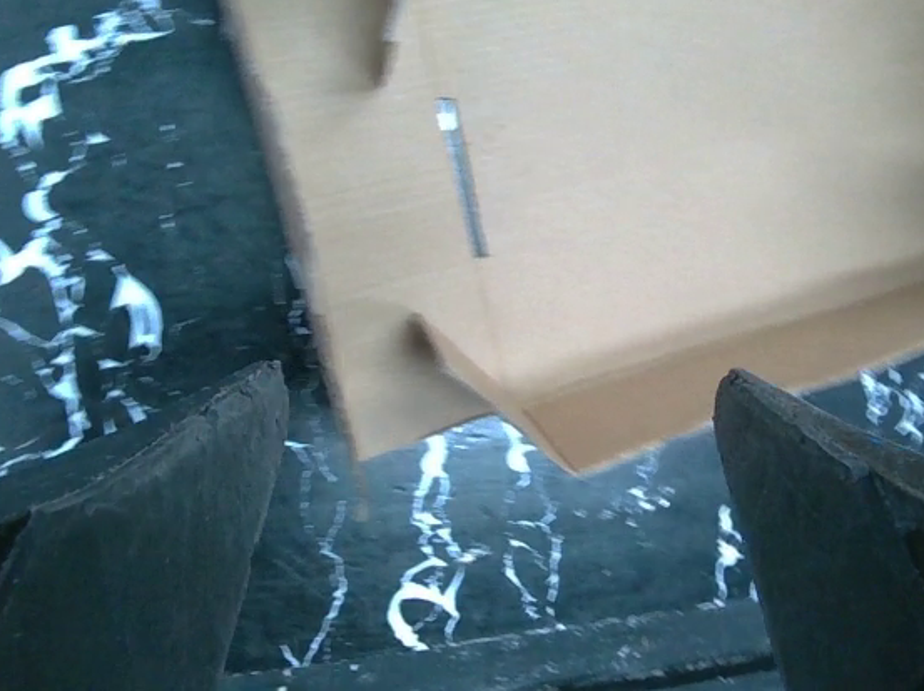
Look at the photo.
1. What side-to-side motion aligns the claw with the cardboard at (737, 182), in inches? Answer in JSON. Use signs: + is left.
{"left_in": -3.8}
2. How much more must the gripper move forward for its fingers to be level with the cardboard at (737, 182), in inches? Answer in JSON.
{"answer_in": 5.8}
